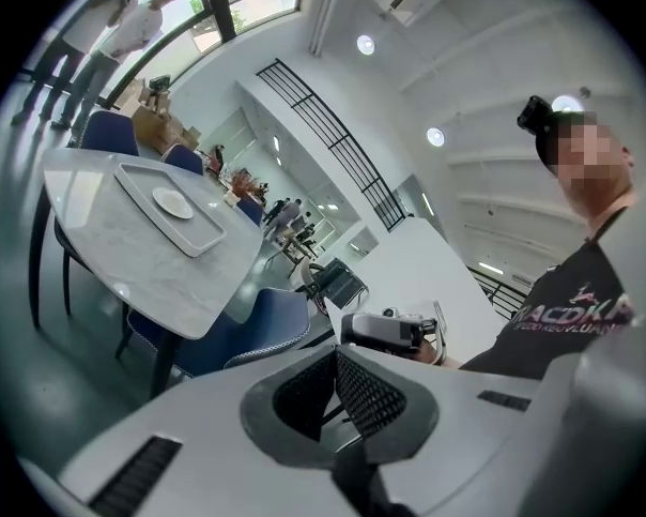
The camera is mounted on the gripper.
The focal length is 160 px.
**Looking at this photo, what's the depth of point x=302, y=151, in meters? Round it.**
3.82m

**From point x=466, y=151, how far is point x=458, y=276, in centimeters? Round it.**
329cm

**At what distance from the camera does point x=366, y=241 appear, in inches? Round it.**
194in

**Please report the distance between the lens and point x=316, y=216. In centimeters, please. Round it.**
603cm

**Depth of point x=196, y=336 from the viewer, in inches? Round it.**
9in

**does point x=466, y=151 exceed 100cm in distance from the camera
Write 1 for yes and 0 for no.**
1

